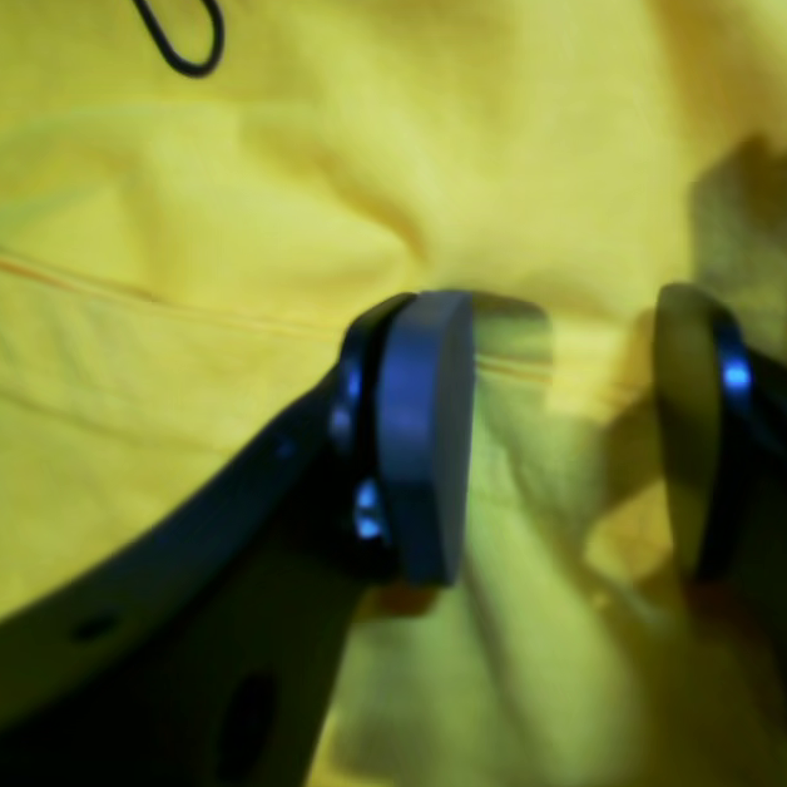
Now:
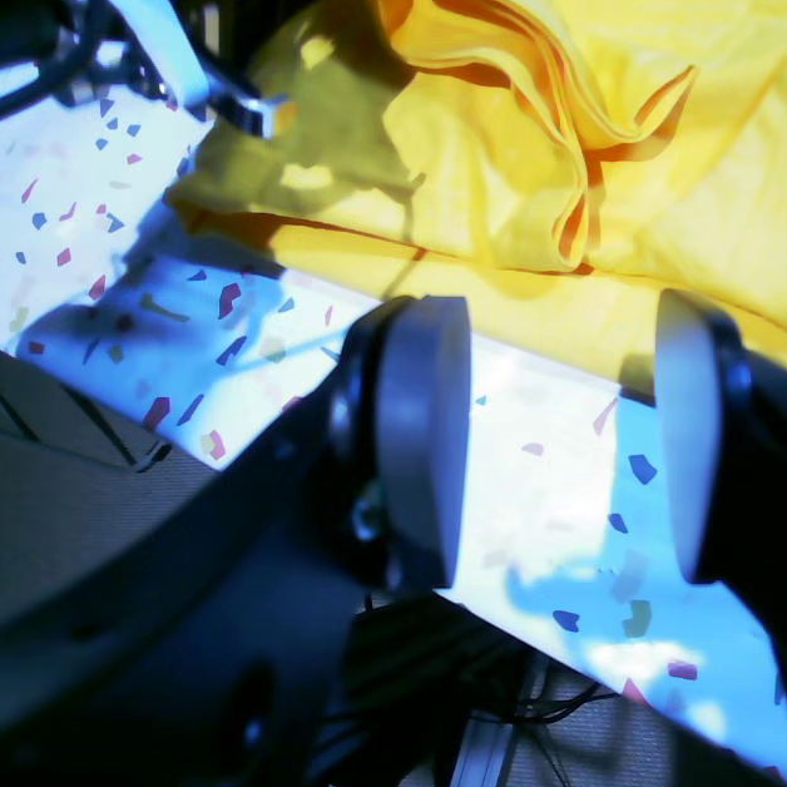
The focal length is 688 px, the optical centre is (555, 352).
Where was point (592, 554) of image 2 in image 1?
out of view
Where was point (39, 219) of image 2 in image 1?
out of view
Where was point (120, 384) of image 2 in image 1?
out of view
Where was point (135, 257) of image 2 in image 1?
out of view
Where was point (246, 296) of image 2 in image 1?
out of view
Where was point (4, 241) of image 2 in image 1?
out of view
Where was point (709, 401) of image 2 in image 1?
on the gripper
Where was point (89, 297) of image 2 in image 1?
out of view
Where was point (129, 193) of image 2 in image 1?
out of view
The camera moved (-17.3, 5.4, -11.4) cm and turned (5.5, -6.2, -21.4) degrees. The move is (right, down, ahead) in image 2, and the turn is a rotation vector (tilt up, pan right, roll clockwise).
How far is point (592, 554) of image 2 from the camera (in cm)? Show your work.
In image 1: out of view, so can't triangulate
Depth by eye: about 24.8 cm
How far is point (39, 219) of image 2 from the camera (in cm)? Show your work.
In image 1: out of view, so can't triangulate
Depth by eye: about 34.9 cm
